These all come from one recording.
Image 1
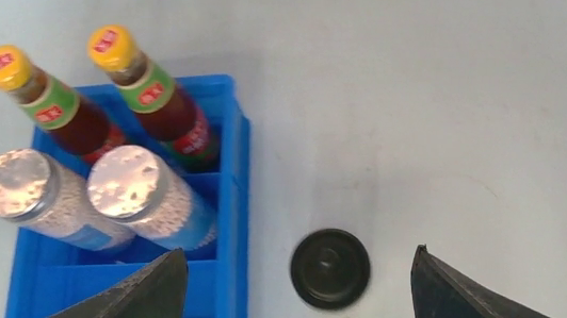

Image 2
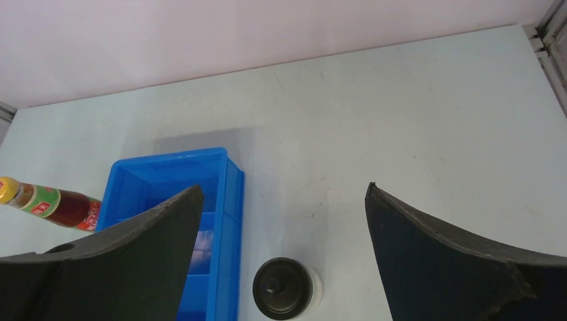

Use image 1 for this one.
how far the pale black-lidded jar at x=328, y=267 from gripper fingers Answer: About 7.6 in.
